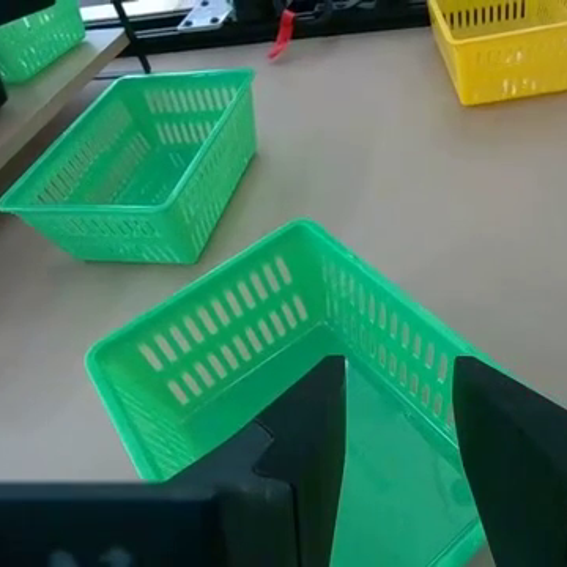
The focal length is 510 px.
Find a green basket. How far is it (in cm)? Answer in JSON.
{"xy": [183, 109], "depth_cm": 39.5}
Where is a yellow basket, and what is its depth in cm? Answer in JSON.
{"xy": [515, 44], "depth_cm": 37.2}
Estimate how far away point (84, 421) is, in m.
0.261
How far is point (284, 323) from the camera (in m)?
0.254
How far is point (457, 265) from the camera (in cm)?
30.6
